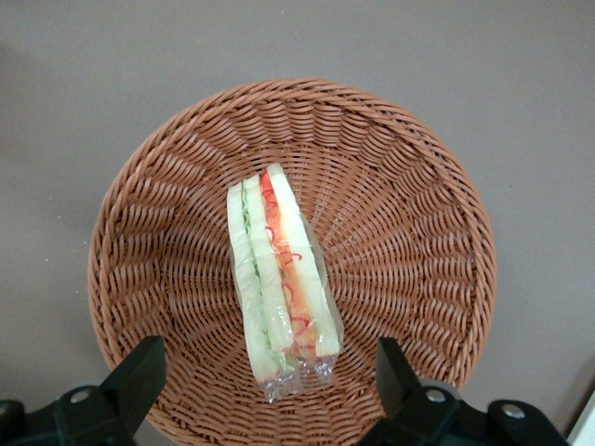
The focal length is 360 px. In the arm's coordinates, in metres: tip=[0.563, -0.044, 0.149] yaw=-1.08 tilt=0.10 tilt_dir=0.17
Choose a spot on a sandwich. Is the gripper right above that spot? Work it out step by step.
Sandwich: at (277, 269)
Spot straight below the gripper: (275, 321)
Error right in the image ≈ 0.001 m
Error up in the image ≈ 0.023 m
Image right, in the arm's axes = (cos(yaw), sin(yaw)) = (cos(-1.08), sin(-1.08)) = (0.471, -0.882)
Image up, in the arm's axes = (-sin(yaw), cos(yaw)) = (0.882, 0.471)
Move = error right × image right + error up × image up = 0.001 × (0.471, -0.882) + 0.023 × (0.882, 0.471) = (0.021, 0.010) m
New position = tip + move = (0.563, -0.044) + (0.021, 0.010) = (0.584, -0.034) m
Distance to move = √(0.021² + 0.010²) = 0.023 m
Lined up (within 0.02 m)? 0.023 ≥ 0.02, so no
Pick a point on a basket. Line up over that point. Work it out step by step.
Basket: at (409, 233)
Spot straight below the gripper: (275, 321)
Error right in the image ≈ 0.109 m
Error up in the image ≈ 0.036 m
Image right, in the arm's axes = (cos(yaw), sin(yaw)) = (cos(-1.08), sin(-1.08)) = (0.471, -0.882)
Image up, in the arm's axes = (-sin(yaw), cos(yaw)) = (0.882, 0.471)
Move = error right × image right + error up × image up = 0.109 × (0.471, -0.882) + 0.036 × (0.882, 0.471) = (0.083, -0.079) m
New position = tip + move = (0.563, -0.044) + (0.083, -0.079) = (0.646, -0.123) m
Distance to move = √(0.083² + (-0.079)²) = 0.115 m
Lined up to begin with (within 0.02 m)? 0.115 ≥ 0.02, so no
